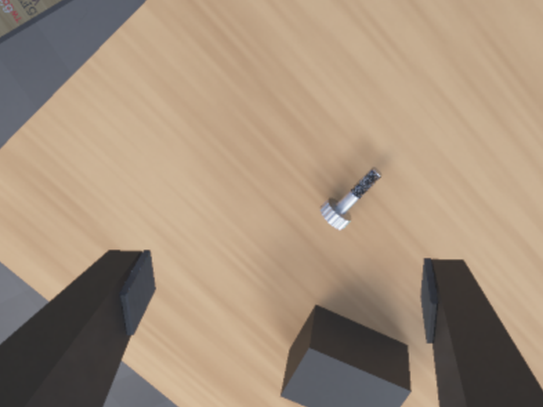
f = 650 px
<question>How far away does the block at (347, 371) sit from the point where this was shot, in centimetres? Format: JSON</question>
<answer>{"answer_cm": 24.4}</answer>
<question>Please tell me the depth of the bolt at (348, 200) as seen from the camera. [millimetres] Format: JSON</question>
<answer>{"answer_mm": 237}</answer>
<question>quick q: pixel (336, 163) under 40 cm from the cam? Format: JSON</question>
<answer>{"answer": true}</answer>
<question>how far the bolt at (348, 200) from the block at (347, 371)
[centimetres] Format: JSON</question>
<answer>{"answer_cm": 6.5}</answer>
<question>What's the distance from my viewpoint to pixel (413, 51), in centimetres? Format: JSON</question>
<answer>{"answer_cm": 21.9}</answer>
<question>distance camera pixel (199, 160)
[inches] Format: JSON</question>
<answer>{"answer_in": 9.8}</answer>
